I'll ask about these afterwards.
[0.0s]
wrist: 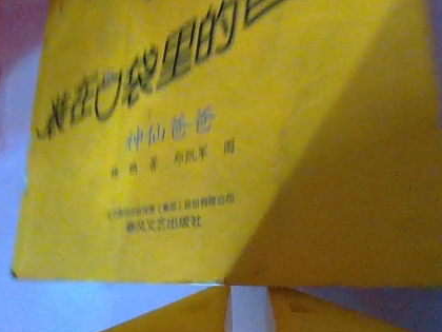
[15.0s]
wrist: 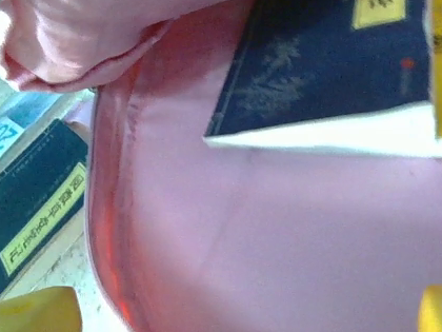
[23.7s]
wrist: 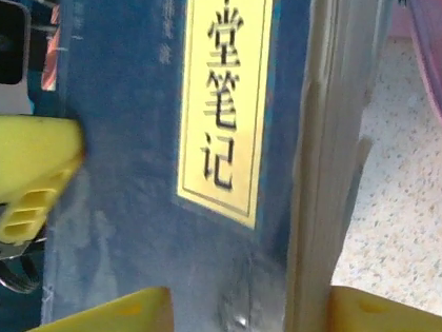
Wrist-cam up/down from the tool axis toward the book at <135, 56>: up
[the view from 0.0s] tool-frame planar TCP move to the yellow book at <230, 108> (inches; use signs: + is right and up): [-0.2, 1.5]
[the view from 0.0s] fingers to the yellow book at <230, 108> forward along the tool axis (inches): 0.9
